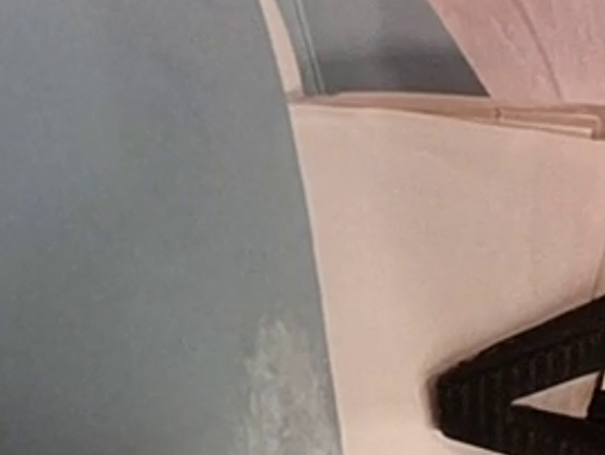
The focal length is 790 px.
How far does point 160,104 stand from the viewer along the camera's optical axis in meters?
0.123

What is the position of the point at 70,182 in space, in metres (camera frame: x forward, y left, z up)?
(0.108, 0.032, 0.006)

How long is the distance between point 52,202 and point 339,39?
8.5 cm

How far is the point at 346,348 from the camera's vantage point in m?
0.155

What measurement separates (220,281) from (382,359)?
1.82 inches

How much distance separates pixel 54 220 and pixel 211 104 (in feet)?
0.128

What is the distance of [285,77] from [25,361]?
0.077m

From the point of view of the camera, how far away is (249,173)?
13.9 cm

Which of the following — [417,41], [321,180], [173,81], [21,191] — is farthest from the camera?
[417,41]

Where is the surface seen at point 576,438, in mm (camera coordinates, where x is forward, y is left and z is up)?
(159, -60, -43)

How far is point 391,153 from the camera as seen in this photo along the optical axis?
0.158 meters

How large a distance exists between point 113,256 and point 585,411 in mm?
111

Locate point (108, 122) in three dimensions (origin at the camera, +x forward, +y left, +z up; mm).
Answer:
(115, 29, 16)

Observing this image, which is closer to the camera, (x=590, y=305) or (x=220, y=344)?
(x=220, y=344)

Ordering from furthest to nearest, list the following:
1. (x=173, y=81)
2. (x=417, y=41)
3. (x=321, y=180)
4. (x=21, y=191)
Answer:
1. (x=417, y=41)
2. (x=321, y=180)
3. (x=173, y=81)
4. (x=21, y=191)

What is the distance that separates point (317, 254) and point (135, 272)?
45 millimetres

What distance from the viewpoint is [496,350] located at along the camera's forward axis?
0.160 metres

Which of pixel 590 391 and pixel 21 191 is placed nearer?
pixel 21 191

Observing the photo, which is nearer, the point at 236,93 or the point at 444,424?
the point at 236,93

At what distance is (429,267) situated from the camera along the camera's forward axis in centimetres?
16.3

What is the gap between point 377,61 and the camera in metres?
0.181

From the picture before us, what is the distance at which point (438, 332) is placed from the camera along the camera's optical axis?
0.165 metres

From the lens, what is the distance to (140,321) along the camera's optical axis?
0.116 m
